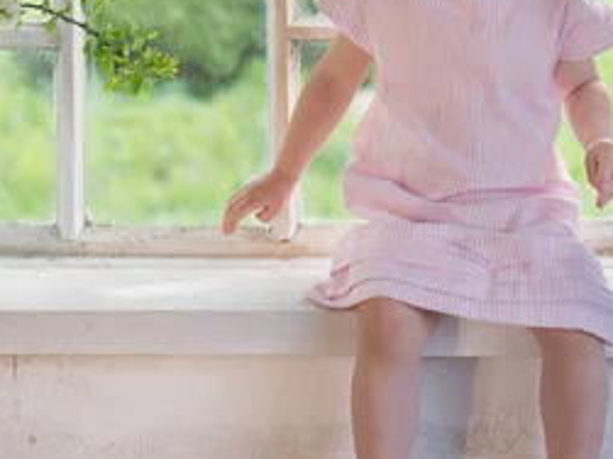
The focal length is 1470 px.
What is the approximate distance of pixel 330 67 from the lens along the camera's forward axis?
1.74 metres

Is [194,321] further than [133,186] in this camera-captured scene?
No

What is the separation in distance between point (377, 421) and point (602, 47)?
0.51 meters

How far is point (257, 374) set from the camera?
1.68 m

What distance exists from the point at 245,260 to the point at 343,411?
313mm

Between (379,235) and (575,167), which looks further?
(575,167)

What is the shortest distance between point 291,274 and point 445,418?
0.29 m

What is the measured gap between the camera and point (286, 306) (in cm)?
166

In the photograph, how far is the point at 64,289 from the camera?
5.76 ft

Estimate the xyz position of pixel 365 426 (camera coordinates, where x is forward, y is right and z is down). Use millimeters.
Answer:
(1533, 60, 202)

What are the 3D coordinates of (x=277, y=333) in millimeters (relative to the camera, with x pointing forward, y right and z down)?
(1635, -32, 114)

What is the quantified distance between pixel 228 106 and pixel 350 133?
0.17 metres

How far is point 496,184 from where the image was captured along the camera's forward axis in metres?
1.65

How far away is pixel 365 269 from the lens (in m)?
1.59

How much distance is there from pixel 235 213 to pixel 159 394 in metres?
0.23

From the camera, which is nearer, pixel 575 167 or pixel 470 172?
pixel 470 172

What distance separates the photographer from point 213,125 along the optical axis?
1.94 meters

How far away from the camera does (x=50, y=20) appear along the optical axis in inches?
73.5

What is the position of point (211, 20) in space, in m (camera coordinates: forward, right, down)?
(1.91, -0.12, -0.27)

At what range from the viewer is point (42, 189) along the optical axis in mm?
1961

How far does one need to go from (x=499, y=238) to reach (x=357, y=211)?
0.17 metres
